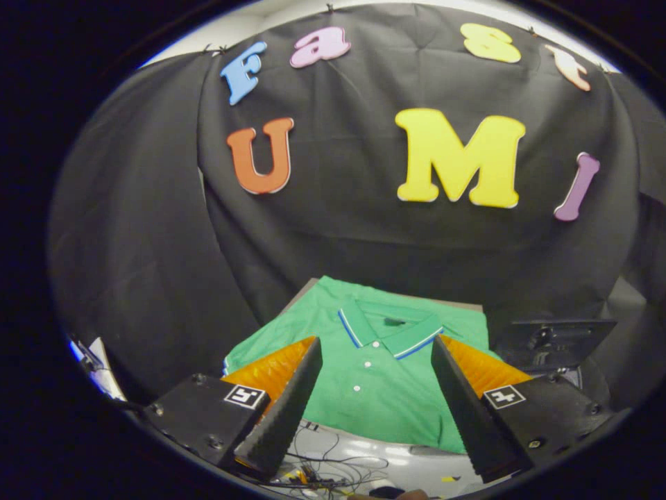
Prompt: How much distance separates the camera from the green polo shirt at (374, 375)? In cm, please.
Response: 24.2

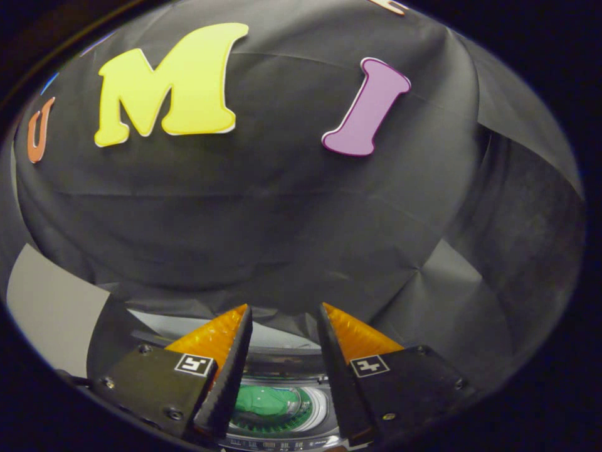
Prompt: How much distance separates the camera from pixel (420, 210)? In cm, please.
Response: 45.7

